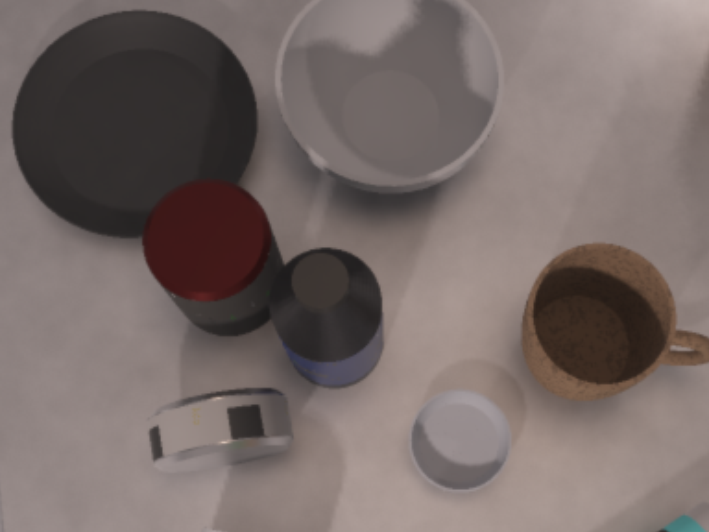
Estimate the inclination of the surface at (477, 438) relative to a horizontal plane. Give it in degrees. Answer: around 0°
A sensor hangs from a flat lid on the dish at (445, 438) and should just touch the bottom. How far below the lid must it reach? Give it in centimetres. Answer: around 1.4 centimetres
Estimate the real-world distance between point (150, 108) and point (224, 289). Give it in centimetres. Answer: around 20.1 centimetres
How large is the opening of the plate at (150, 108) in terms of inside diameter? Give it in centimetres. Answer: around 16.0 centimetres
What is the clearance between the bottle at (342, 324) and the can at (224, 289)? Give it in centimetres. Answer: around 1.1 centimetres
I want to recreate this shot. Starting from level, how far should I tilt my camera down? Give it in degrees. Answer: around 75°
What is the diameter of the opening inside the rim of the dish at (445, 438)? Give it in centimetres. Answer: around 6.3 centimetres
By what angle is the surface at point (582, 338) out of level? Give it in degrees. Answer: around 0°
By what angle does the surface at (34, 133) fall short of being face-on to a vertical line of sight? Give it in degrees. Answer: around 34°
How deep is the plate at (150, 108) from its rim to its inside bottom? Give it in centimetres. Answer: around 1.5 centimetres
